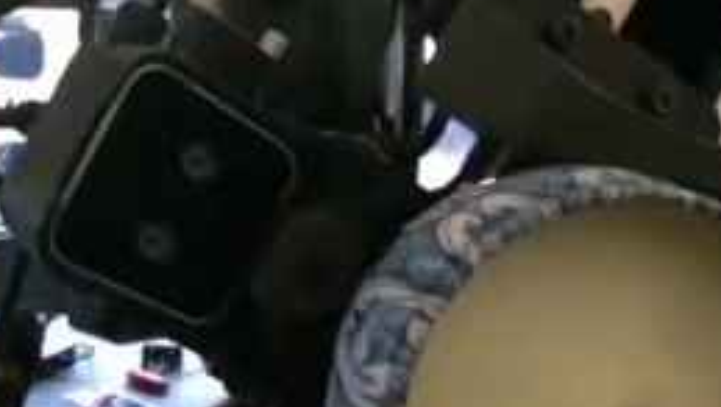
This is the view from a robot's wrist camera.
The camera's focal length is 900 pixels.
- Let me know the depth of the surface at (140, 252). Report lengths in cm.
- 18.1 cm
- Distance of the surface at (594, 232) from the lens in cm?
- 11.5 cm
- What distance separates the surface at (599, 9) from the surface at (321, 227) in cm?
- 7.0 cm
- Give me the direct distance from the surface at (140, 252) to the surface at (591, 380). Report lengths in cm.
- 10.1 cm
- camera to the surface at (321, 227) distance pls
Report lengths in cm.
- 18.9 cm
